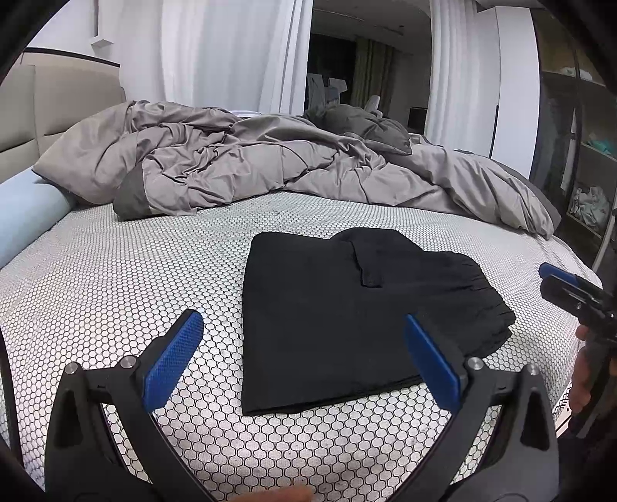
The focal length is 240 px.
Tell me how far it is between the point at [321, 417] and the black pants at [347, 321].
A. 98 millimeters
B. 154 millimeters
A. 98 millimeters

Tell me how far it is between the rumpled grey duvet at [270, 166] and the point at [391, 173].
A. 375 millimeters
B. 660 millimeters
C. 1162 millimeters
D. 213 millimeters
A. 375 millimeters

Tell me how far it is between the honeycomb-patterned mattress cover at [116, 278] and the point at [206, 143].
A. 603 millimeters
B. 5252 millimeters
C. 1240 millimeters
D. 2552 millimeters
A. 603 millimeters

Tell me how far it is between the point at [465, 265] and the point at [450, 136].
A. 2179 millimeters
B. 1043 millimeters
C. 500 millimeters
A. 2179 millimeters

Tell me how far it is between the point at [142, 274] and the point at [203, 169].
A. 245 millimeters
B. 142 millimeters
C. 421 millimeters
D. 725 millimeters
C. 421 millimeters

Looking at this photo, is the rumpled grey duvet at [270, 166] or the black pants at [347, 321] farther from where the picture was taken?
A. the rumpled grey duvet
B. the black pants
A. the rumpled grey duvet

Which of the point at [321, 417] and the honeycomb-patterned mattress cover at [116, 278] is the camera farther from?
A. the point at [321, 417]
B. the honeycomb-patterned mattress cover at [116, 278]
B. the honeycomb-patterned mattress cover at [116, 278]

